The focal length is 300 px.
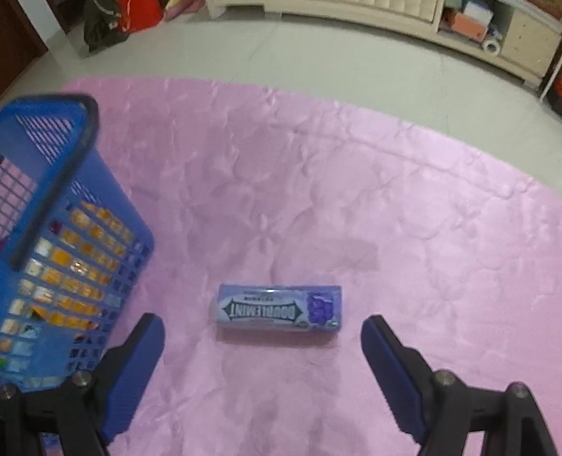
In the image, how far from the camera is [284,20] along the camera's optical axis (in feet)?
3.825

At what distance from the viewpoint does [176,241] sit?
8.68 inches

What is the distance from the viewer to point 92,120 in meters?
0.114

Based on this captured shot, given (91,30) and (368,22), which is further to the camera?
(91,30)

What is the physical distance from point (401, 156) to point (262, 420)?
236 mm

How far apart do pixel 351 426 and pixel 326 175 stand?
0.190m

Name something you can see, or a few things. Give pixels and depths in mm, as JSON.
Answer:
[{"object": "basket", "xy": [21, 220], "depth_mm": 90}]

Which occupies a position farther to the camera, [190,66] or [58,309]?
[190,66]

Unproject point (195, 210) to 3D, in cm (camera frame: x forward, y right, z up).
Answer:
(23.1, -6.9, 1.4)

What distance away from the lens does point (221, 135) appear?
0.265m

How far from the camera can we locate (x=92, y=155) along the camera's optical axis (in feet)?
0.434

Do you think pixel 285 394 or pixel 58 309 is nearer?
pixel 58 309

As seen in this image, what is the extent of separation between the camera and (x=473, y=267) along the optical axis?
0.632 feet

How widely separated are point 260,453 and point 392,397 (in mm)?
125

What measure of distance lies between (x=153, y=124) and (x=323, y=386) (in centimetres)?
29.6

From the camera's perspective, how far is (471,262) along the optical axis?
0.195 m

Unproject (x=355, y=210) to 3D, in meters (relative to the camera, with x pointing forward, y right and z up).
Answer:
(0.221, 0.057, 0.014)

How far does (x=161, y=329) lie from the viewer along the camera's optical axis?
0.105 meters
